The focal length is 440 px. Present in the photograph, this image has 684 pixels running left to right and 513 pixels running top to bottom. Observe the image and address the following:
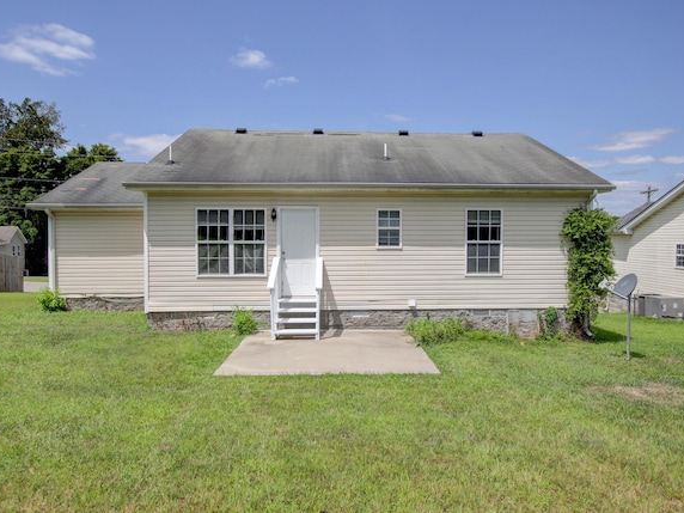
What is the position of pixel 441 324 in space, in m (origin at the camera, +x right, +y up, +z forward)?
(2.03, -1.38, 8.98)

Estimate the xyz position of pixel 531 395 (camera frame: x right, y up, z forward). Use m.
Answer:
(2.36, -1.72, 5.49)

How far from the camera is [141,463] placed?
3673 mm

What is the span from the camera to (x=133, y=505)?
3.10 m

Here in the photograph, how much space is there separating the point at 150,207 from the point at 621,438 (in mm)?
8791

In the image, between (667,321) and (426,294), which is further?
(667,321)

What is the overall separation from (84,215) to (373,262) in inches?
323

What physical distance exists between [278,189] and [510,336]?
5.73m

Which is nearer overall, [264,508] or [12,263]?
[264,508]

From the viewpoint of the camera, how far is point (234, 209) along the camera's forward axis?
30.6 feet

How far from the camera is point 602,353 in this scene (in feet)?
26.6

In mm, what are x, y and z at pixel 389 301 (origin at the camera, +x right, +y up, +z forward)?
(1016, -974, 9505)

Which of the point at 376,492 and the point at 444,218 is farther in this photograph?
the point at 444,218

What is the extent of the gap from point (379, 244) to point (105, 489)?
22.9 feet

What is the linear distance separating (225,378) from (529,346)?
584 centimetres

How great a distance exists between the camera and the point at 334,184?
29.6 feet

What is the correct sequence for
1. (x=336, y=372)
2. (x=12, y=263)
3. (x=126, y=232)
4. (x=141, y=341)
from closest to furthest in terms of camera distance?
(x=336, y=372) → (x=141, y=341) → (x=126, y=232) → (x=12, y=263)

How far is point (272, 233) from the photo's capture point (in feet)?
30.8

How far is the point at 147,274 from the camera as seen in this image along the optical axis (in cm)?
930

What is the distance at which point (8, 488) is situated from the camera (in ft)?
10.8

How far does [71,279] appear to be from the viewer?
1222 centimetres

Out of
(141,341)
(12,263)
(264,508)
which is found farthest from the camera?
(12,263)

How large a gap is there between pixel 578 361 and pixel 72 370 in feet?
25.8
